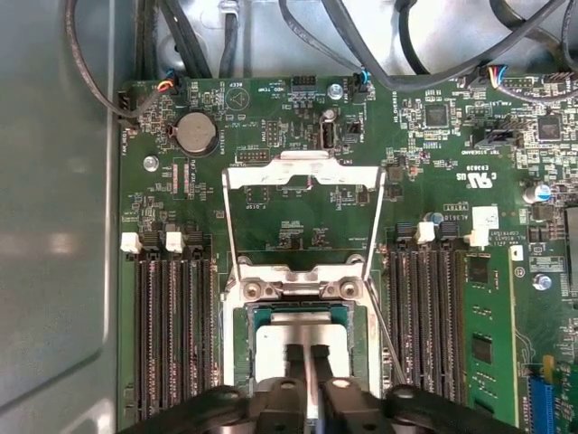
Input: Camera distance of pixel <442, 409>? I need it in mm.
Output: 93 mm
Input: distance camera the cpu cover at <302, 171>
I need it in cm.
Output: 13.1 cm
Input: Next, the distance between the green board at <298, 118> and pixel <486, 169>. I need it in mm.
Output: 99 mm
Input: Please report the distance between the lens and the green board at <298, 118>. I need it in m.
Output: 0.183 m
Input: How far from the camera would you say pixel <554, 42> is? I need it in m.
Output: 0.180 m
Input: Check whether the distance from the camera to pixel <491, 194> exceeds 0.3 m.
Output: nope
